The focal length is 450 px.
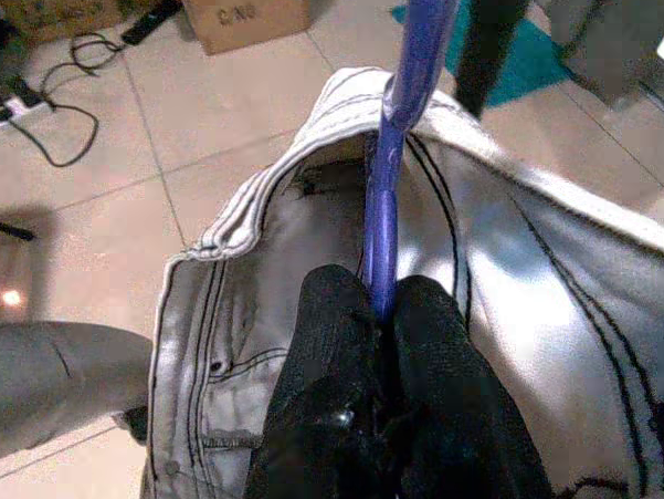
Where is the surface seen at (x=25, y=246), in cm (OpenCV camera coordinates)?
(-66.0, -0.7, 96.7)

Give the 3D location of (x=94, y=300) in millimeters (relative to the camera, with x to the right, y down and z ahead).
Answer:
(-479, 102, 902)

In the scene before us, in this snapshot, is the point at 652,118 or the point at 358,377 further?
the point at 652,118

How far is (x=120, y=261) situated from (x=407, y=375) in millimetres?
983

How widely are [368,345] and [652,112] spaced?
4.451 ft

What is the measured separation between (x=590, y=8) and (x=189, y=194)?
99.5 cm

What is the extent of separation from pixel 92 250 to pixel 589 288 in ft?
3.394

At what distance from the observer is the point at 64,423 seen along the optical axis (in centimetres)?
35.8

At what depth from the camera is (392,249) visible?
0.288 ft

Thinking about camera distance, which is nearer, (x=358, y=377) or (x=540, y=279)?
(x=358, y=377)

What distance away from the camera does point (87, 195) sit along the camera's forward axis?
1.023m

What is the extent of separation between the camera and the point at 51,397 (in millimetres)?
336

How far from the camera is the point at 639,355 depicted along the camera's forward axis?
0.083 metres

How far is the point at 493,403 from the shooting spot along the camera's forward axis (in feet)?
0.197

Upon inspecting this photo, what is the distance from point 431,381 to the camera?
6.5cm

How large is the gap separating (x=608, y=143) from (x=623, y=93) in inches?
6.47

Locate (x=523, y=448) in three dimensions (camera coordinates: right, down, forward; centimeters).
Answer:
(2.5, 2.6, 5.8)

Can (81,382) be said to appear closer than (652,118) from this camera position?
Yes

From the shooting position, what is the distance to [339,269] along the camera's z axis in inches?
3.37

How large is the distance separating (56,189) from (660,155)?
141.8 cm

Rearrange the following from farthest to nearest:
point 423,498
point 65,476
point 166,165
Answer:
1. point 166,165
2. point 65,476
3. point 423,498

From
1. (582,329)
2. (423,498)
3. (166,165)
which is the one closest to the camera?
(423,498)

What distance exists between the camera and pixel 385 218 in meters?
0.088
